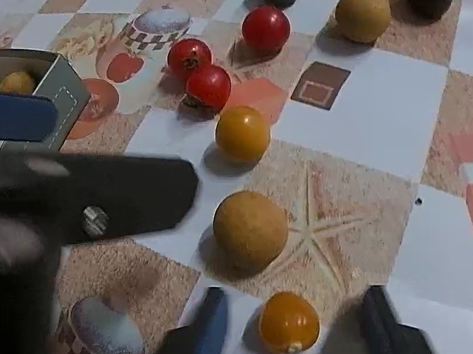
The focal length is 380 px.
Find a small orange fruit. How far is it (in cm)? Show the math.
Position in the image: (288, 324)
Edge pixels: (279, 291), (295, 353)
Apparent span = √((295 - 279)² + (353 - 291)²) = 64 px
Physical span ≈ 2.1 cm
Depth = focal length × physical span / apparent span = 380 × 2.1 / 64 = 12.5 cm
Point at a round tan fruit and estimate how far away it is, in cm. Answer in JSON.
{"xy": [249, 230], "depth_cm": 12.4}
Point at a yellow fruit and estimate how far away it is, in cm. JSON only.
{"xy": [242, 133], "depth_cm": 14.0}
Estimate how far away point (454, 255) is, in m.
0.129
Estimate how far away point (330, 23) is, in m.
0.179
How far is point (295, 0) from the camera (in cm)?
18.6
